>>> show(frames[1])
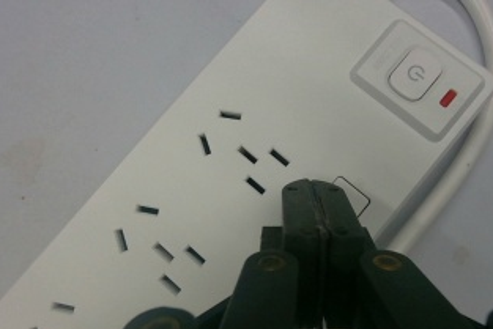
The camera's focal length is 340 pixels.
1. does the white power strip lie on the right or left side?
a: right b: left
a: right
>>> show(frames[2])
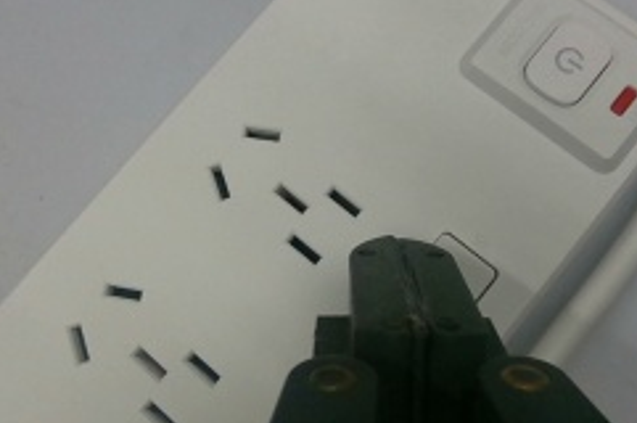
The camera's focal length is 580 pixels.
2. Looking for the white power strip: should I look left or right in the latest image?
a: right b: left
a: right
